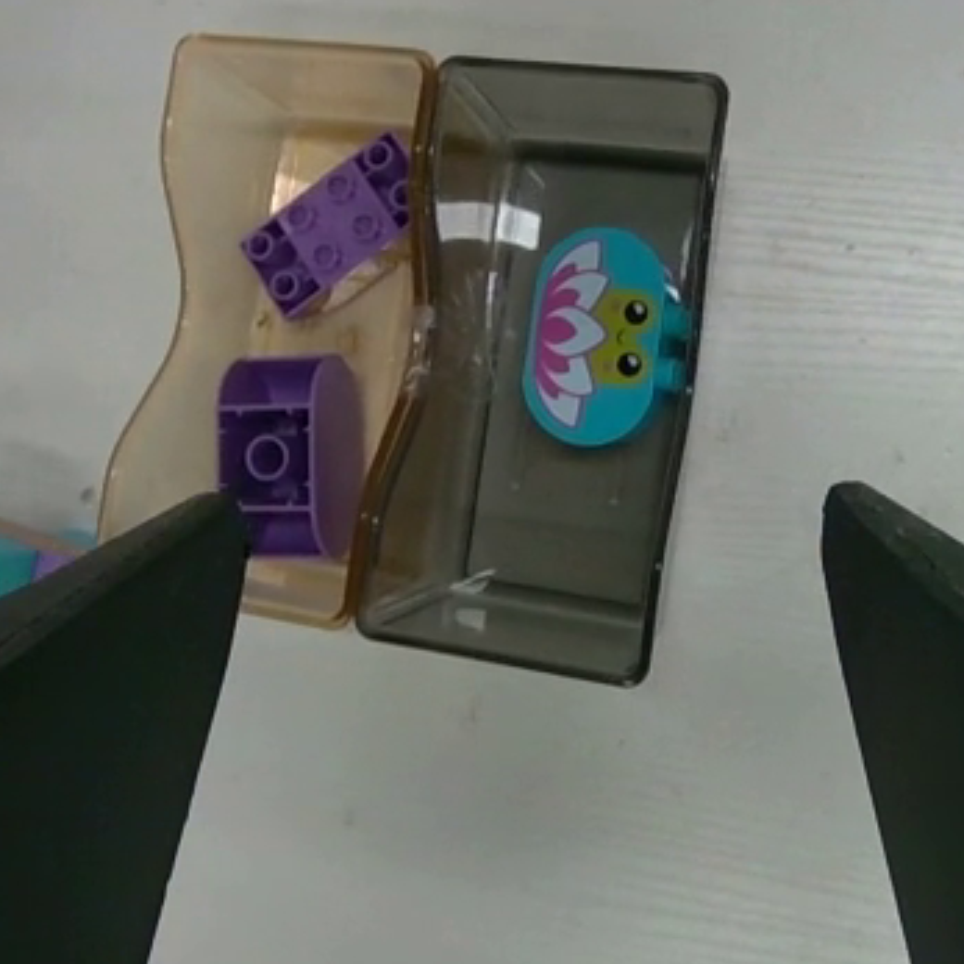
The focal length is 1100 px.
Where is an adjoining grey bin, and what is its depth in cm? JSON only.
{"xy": [518, 540], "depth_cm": 35.1}
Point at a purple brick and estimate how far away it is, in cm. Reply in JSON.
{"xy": [290, 409], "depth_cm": 32.3}
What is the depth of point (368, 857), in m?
0.355
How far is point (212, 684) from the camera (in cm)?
13.8
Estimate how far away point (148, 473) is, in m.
0.379
